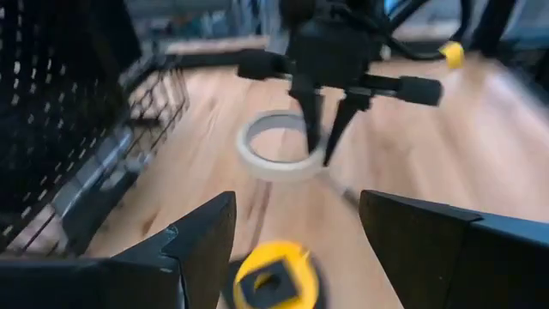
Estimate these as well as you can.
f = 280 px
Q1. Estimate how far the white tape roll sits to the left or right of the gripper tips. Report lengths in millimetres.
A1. 16 millimeters left

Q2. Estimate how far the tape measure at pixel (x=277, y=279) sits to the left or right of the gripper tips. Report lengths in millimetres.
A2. 10 millimeters left

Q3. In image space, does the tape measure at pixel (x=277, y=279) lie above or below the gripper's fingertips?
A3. Below

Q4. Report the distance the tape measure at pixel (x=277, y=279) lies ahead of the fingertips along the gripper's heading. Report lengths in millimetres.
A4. Approximately 62 millimeters

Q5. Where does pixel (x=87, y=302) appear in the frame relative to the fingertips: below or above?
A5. Below

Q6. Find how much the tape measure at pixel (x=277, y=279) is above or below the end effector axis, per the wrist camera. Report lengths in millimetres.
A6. 96 millimeters down

